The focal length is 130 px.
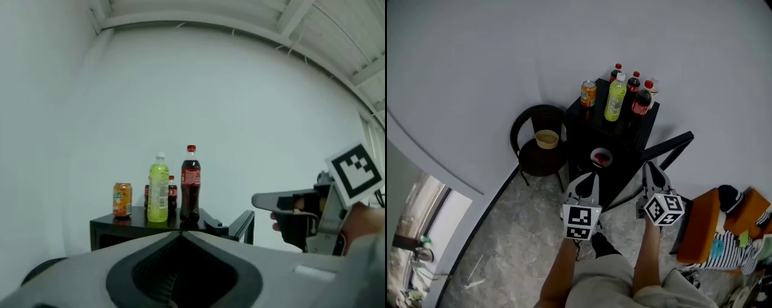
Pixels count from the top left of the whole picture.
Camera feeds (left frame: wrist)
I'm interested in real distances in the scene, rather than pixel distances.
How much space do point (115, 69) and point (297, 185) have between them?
1692 millimetres

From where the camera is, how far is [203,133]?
2.614 feet

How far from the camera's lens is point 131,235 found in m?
0.276

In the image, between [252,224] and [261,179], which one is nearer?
[252,224]

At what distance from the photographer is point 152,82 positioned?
85.4cm

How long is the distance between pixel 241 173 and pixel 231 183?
0.306 ft

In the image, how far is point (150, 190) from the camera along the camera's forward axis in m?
0.369

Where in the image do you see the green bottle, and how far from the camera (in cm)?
(158, 188), 36.6 cm

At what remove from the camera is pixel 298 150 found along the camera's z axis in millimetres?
883

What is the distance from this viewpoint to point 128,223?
30.2cm

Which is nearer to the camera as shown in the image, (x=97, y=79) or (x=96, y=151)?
(x=96, y=151)

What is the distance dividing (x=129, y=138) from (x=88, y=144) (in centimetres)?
29.1

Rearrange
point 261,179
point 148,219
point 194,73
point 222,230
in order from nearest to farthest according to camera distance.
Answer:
point 222,230 < point 148,219 < point 261,179 < point 194,73

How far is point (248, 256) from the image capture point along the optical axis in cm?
6.0

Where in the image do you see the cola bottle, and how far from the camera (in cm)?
[191,182], 37.0 cm

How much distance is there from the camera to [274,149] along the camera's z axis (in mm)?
843

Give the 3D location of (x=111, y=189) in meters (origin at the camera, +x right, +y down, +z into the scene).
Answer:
(-0.471, 0.201, 0.642)

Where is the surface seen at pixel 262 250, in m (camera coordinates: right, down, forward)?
(0.047, 0.061, 0.065)

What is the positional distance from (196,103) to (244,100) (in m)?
0.370
